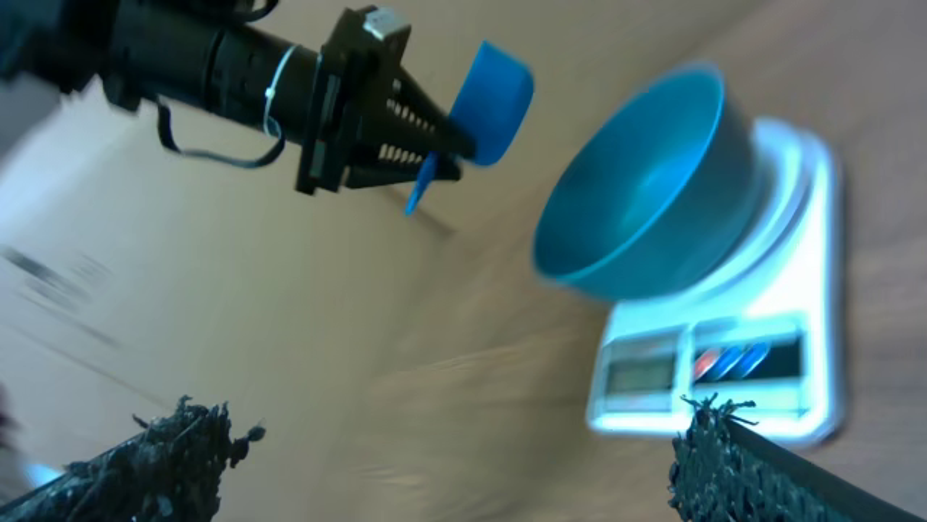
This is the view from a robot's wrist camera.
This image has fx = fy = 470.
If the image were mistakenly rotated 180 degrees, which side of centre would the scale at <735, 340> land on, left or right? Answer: left
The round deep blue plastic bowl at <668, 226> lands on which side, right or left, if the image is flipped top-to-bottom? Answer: right
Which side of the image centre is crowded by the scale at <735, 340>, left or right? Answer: right
